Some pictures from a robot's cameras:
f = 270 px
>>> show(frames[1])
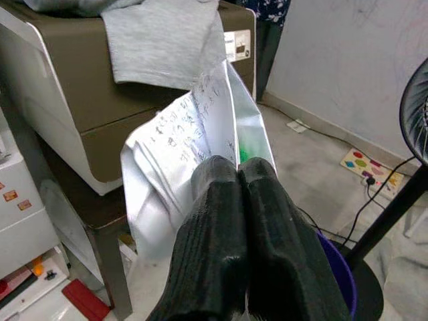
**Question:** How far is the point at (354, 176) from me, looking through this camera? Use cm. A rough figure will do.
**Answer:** 129 centimetres.

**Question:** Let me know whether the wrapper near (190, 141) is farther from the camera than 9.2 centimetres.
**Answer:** Yes.

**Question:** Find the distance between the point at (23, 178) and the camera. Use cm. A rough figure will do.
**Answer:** 51 centimetres.

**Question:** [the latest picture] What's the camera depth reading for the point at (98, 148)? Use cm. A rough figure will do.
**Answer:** 34 centimetres.

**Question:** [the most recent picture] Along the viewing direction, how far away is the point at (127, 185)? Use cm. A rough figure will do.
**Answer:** 12 centimetres.

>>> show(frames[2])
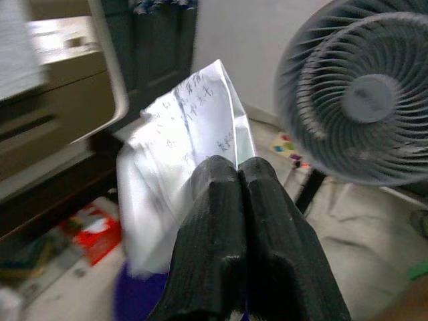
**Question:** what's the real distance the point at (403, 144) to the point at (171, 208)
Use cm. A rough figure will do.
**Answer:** 36 centimetres.

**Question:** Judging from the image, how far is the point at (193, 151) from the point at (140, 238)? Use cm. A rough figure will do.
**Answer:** 4 centimetres.

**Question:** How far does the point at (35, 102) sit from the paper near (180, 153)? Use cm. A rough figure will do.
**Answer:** 32 centimetres.

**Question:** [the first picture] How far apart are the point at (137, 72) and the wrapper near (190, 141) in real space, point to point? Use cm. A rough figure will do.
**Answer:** 21 centimetres.

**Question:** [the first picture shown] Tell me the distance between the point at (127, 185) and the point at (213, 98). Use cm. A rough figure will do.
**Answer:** 6 centimetres.

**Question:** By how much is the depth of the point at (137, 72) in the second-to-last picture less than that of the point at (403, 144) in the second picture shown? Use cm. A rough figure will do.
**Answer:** 5 centimetres.

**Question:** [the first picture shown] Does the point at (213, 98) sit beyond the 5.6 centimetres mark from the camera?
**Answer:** Yes.

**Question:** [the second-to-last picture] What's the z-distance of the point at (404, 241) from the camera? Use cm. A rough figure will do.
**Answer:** 105 centimetres.

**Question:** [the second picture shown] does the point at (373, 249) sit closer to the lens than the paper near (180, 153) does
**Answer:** No.

